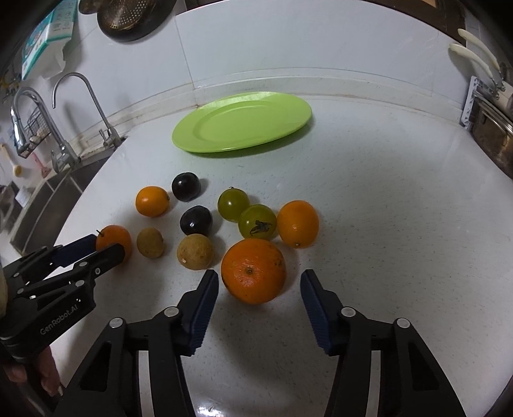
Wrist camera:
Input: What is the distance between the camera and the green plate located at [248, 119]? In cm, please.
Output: 28.4 centimetres.
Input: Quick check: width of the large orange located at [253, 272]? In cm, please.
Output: 3.8 centimetres.
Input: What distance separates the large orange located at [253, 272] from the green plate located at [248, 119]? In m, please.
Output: 0.260 metres.
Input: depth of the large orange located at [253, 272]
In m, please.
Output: 0.106 metres.
